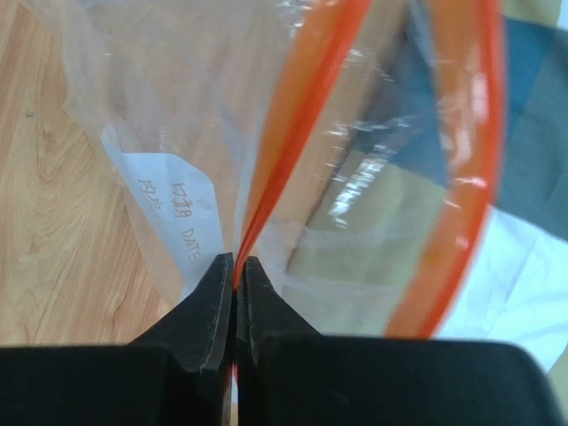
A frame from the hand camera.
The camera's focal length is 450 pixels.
(1) Distance from the surface at 370,384 to the surface at 526,254, in cm? Number only.
Solution: 43.4
(2) Distance from the surface at 530,260 to the surface at 169,320, in cm? Number only.
Solution: 40.4
(3) Distance from the surface at 337,220 to the surface at 390,203, in cm? Number only.
Solution: 5.3
(4) Is the surface at 530,260 located more distant from the camera compared to the surface at 169,320?
Solution: Yep
(5) Could you check which is nearer to the camera, the surface at 370,384 or the surface at 390,203?
Solution: surface at 370,384
